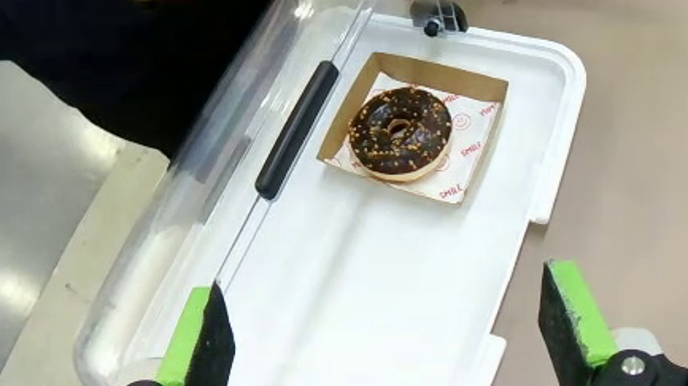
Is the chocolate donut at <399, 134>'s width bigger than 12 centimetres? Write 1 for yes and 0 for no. 0
